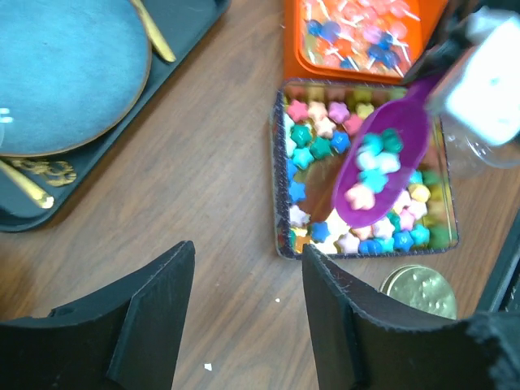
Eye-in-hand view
<question>How far from the tips of my gripper is the orange tray at (298,65)?</question>
<answer>9.3 inches</answer>
<question>How far to the left or right of where the gripper is pointing is the gold utensil at (44,201)?</question>
<answer>Left by 7.7 inches</answer>
<question>How far apart sideways are the gripper tips and the black tray at (183,20), and in what direction?</question>
<answer>Left by 3.2 inches</answer>
<question>How far must the jaws travel forward to reach the level of the blue plate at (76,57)?</question>
<answer>9.3 inches</answer>
